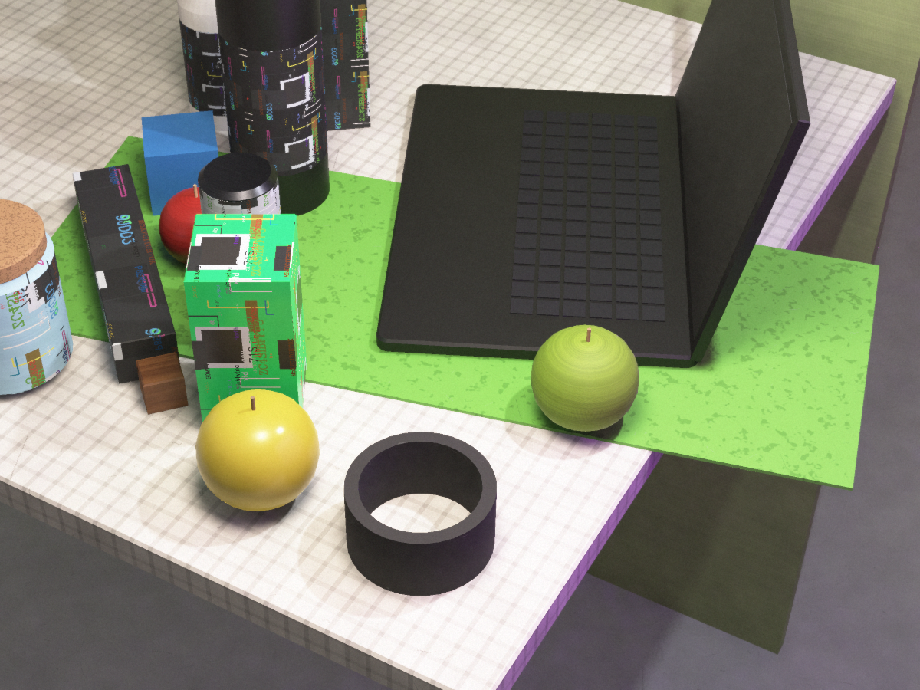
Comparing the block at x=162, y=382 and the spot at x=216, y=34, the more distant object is the spot at x=216, y=34.
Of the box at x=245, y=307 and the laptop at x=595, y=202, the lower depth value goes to the box.
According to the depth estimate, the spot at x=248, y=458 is 97 cm from the camera.
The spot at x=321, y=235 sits 122 cm from the camera.
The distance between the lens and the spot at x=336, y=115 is 133 cm.
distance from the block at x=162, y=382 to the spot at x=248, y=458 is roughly 13 cm
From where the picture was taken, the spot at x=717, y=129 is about 117 cm away.
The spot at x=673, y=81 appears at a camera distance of 140 cm.
